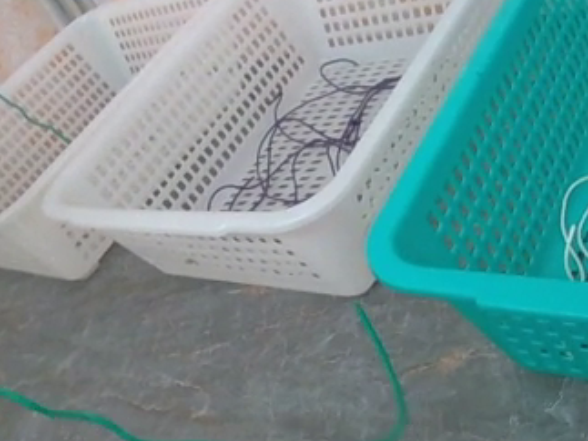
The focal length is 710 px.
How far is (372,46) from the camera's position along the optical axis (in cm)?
65.6

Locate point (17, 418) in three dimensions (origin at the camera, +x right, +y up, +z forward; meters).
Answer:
(-0.205, -0.146, 0.510)

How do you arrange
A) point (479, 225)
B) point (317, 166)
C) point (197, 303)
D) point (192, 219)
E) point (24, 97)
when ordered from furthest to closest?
point (24, 97) → point (317, 166) → point (197, 303) → point (192, 219) → point (479, 225)

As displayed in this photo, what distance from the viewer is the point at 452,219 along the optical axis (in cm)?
34.1

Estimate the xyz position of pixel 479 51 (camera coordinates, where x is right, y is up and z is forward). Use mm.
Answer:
(97, 88, 384)

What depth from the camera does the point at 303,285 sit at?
17.54 inches

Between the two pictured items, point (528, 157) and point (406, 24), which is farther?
point (406, 24)

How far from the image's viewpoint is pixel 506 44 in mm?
390

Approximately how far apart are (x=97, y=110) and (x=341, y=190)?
0.557 meters

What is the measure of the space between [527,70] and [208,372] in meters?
0.262

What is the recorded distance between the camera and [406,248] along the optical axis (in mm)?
312

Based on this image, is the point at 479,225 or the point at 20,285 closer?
the point at 479,225

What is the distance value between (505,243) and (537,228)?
0.038m

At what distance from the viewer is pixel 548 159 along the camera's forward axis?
0.408 metres

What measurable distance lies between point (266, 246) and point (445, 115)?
0.124 m

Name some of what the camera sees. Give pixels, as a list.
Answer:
- green cable (82,416)

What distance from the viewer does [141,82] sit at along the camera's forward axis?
0.585m

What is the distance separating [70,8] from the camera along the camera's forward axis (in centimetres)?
84.5
